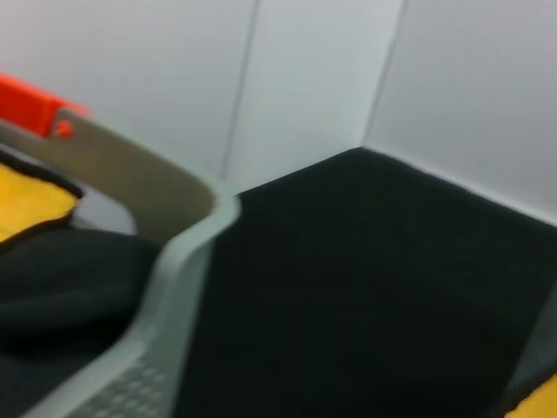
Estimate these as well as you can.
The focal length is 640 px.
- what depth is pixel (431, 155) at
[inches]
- 38.6 in
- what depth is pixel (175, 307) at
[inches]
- 9.1 in
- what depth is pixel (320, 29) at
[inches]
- 29.4 in
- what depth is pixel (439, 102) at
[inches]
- 37.3 in
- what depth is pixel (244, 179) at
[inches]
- 30.0 in
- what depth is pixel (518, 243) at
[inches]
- 29.8 in
